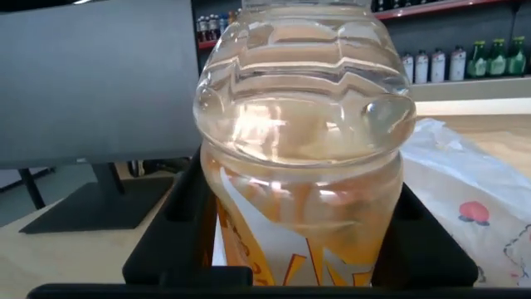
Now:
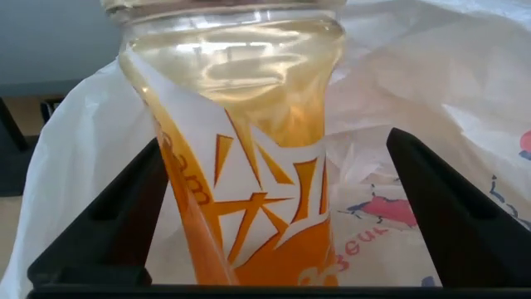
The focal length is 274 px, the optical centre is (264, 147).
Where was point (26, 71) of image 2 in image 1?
[138, 145]
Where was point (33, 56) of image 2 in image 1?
[143, 136]
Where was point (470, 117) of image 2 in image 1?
[426, 195]
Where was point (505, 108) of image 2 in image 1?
[445, 191]
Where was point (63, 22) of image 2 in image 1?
[164, 114]
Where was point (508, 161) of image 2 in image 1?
[453, 222]
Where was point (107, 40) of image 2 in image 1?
[191, 125]
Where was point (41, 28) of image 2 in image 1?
[149, 118]
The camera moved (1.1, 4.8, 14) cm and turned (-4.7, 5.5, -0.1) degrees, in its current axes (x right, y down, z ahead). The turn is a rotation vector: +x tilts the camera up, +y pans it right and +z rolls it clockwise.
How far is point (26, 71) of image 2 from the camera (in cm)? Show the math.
Same point in image 1: (138, 145)
Lens distortion: small
Corrected for the turn = (138, 145) rotated by (4.7, -5.5, 0.1) degrees = (104, 122)
Disparity in x = 104 - 26 = 78 px
Pixels from centre = 104 - 264 = -160 px
Depth = (focal length * move right - pixels from centre * move ahead) / disparity = (274 * 1.1 - (-160) * 14) / 78 = (301.4 - (-2240)) / 78 = 2541.4 / 78 = 32.6 cm
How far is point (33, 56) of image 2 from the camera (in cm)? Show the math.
Same point in image 1: (143, 136)
Lens distortion: small
Corrected for the turn = (143, 136) rotated by (4.7, -5.5, 0.1) degrees = (109, 112)
Disparity in x = 109 - 33 = 76 px
Pixels from centre = 109 - 264 = -155 px
Depth = (focal length * move right - pixels from centre * move ahead) / disparity = (274 * 1.1 - (-155) * 14) / 76 = (301.4 - (-2170)) / 76 = 2471.4 / 76 = 32.5 cm
